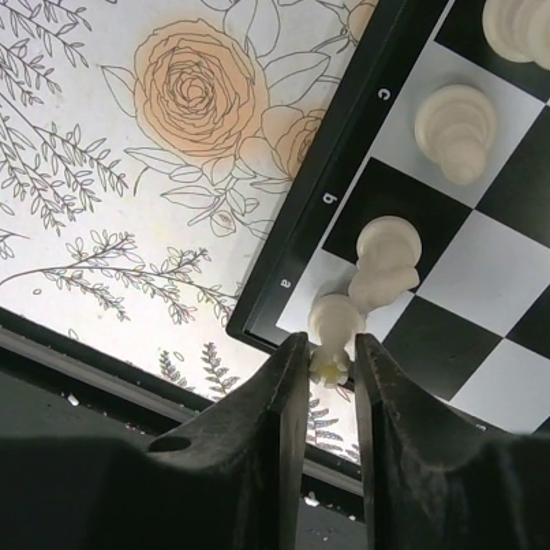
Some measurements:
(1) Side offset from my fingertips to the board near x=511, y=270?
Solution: right: 2.1 inches
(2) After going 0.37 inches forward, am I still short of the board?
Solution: yep
